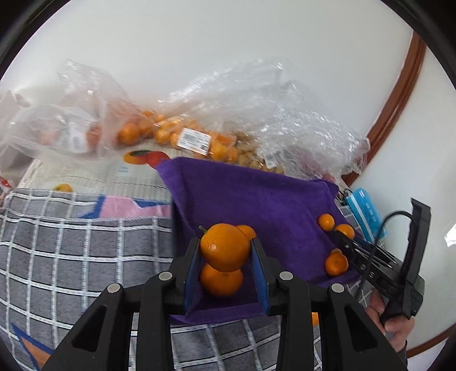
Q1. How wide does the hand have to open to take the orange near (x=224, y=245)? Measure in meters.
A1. 0.032 m

